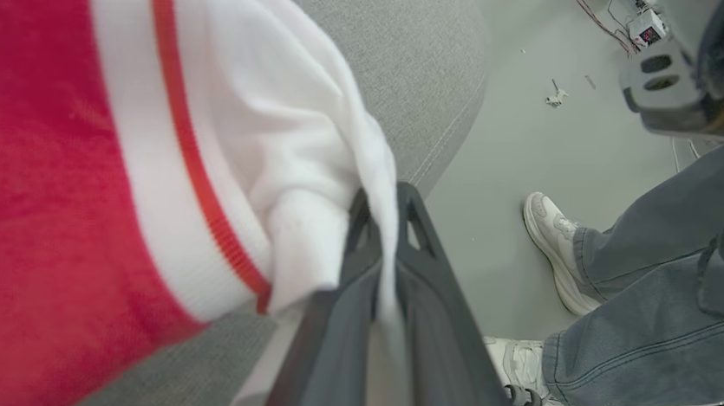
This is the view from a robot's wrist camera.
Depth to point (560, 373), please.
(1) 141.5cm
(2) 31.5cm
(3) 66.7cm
(3) 66.7cm
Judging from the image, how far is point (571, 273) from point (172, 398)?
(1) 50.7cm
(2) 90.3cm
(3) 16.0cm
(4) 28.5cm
(2) 90.3cm
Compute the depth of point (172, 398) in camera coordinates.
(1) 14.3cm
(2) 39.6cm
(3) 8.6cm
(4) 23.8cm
(1) 14.3cm
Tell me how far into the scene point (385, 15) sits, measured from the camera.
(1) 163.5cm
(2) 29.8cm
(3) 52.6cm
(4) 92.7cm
(2) 29.8cm
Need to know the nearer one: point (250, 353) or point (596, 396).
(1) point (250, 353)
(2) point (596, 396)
(1) point (250, 353)
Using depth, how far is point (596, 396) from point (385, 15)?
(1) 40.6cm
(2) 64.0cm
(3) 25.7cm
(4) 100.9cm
(2) 64.0cm
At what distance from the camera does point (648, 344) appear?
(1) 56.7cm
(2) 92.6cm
(1) 56.7cm
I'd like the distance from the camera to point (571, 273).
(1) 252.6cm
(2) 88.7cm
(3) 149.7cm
(2) 88.7cm
